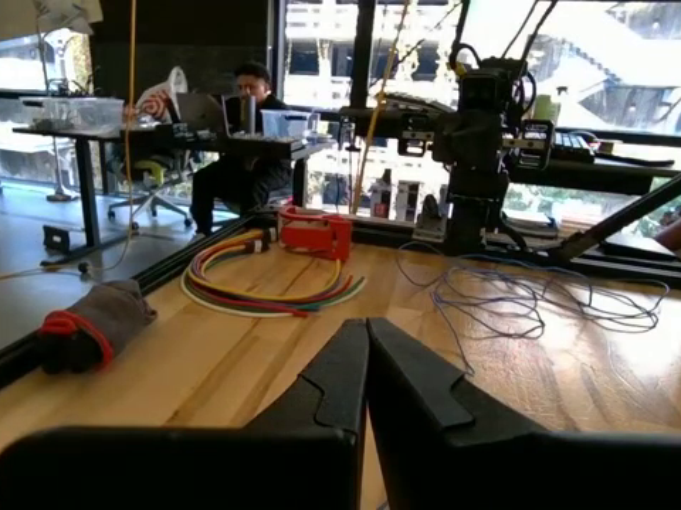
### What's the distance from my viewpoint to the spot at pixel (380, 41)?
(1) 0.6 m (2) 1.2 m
2

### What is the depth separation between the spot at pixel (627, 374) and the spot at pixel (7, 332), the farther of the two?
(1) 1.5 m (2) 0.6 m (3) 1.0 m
1

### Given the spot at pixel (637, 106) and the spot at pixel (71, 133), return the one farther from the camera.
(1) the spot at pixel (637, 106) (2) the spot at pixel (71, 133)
1

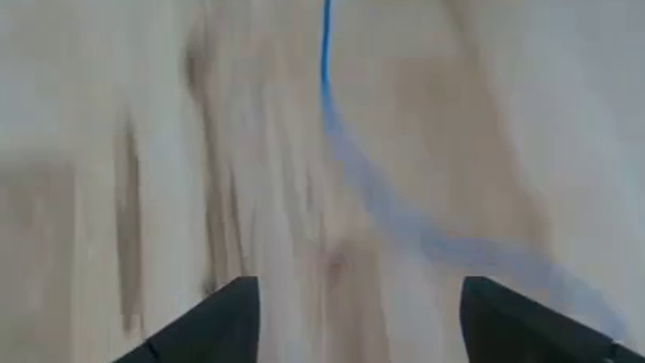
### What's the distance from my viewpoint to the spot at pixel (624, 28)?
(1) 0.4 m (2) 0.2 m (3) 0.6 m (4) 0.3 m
4

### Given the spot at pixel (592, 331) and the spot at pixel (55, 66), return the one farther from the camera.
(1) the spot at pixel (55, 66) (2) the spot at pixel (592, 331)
1

